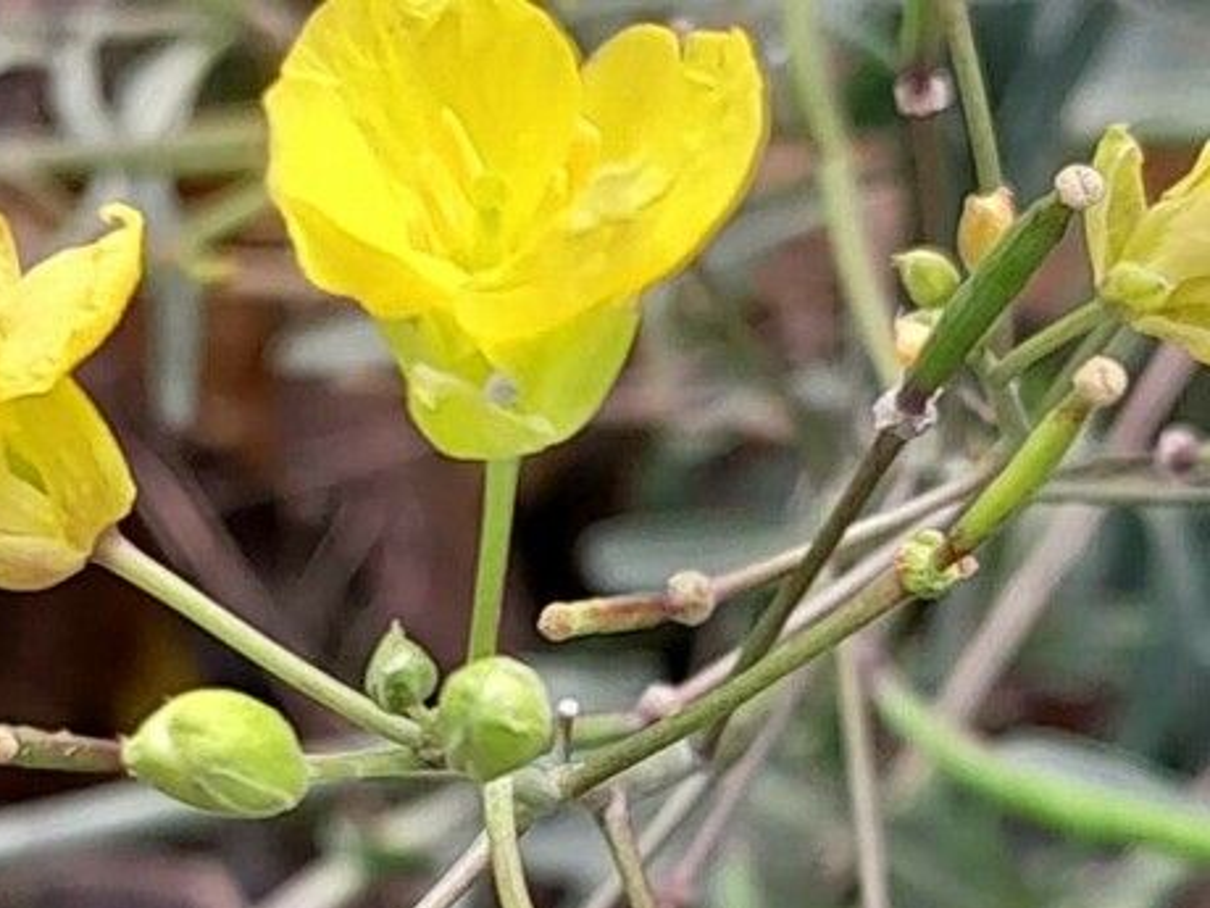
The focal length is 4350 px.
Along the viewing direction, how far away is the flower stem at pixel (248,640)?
14.0 centimetres

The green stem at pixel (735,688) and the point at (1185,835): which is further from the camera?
The point at (1185,835)

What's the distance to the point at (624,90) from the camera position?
14.7 centimetres

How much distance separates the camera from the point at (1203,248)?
14.0 centimetres

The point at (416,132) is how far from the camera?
14.9 centimetres

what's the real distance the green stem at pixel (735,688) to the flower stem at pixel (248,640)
1.6 centimetres

